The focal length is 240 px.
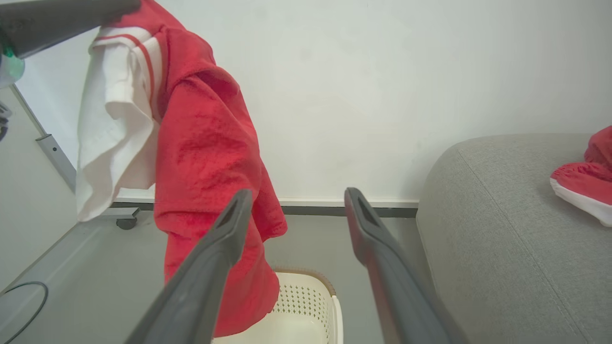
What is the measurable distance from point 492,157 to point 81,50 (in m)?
1.054

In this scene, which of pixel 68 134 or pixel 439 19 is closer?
pixel 439 19

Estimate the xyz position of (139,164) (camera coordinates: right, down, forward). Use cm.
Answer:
(-13.3, -2.0, 18.1)

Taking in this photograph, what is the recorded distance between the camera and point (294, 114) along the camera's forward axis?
63.7cm

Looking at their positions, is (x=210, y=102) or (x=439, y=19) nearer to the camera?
(x=210, y=102)

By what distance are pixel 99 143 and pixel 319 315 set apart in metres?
0.513

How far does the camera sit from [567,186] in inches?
10.51

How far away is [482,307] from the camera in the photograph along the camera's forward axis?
296 millimetres

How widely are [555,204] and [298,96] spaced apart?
0.541 metres

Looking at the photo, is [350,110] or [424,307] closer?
[424,307]

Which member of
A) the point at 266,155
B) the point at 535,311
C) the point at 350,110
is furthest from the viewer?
the point at 266,155

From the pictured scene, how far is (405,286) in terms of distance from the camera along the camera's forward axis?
0.068 meters

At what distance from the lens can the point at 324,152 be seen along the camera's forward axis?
2.255ft

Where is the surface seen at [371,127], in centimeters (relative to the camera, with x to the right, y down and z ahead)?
(17.2, -16.7, 62.3)

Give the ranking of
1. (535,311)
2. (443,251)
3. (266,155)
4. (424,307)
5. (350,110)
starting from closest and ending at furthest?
(424,307)
(535,311)
(443,251)
(350,110)
(266,155)

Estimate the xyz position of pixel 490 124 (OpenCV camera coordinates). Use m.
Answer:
(0.456, -0.163, 0.567)

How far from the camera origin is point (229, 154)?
0.199 meters

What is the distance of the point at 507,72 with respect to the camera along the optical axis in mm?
501

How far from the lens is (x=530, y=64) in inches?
19.04

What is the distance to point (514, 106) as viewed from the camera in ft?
1.753

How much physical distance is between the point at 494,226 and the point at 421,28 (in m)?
0.430

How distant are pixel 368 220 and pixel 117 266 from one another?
3.104 ft

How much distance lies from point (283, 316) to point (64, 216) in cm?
82.5
